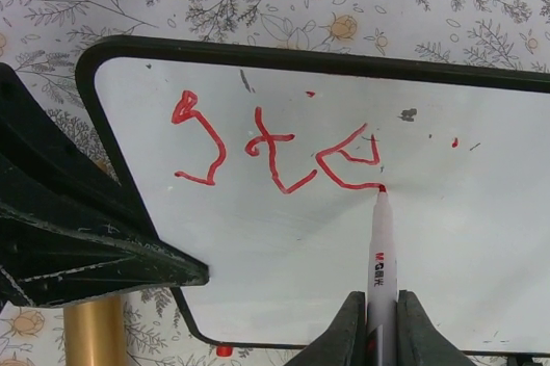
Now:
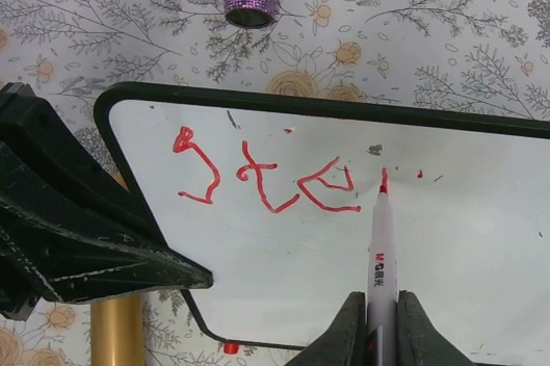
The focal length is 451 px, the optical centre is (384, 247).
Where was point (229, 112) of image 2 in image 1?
[242, 72]
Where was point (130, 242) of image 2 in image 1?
[115, 234]
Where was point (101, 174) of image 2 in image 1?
[77, 155]
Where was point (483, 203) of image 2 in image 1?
[521, 180]
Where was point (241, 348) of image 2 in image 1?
[236, 350]
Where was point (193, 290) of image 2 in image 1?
[186, 288]
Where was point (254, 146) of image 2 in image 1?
[269, 113]
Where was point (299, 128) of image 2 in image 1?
[324, 90]
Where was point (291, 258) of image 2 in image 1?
[301, 247]
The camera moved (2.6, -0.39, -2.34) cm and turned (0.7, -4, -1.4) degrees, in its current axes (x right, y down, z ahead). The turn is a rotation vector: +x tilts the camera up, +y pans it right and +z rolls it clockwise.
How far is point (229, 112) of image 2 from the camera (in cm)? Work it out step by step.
In image 1: (242, 72)
Lens distortion: small
Corrected for the turn = (242, 72) rotated by (-0.7, 4, 1.4) degrees = (281, 79)
Disparity in x = 281 - 229 = 52 px
Pixels from centre = 281 - 384 = -103 px
Depth = (focal length * move right - pixels from centre * move ahead) / disparity = (451 * 2.6 - (-103) * (-2.34)) / 52 = (1172.6 - 241.02) / 52 = 931.58 / 52 = 17.9 cm
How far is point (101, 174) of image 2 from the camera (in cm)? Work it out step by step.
In image 1: (77, 155)
Lens distortion: small
Corrected for the turn = (77, 155) rotated by (-0.7, 4, 1.4) degrees = (124, 158)
Disparity in x = 124 - 101 = 23 px
Pixels from centre = 124 - 384 = -260 px
Depth = (focal length * move right - pixels from centre * move ahead) / disparity = (451 * 2.6 - (-260) * (-2.34)) / 23 = (1172.6 - 608.4) / 23 = 564.2 / 23 = 24.5 cm
